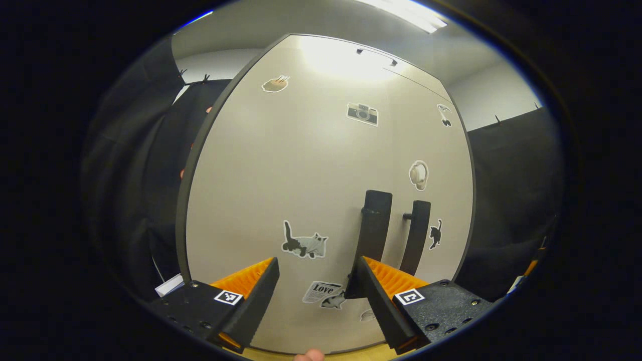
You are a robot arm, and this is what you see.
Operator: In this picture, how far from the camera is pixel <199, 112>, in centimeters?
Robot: About 56.6 cm.
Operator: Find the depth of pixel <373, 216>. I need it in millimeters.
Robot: I'd estimate 137 mm.
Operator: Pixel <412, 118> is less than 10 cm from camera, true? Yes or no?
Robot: no
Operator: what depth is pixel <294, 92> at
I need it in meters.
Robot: 0.182 m.
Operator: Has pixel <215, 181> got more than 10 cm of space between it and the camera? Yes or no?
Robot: yes
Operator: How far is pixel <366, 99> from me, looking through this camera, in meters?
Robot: 0.200 m or so.
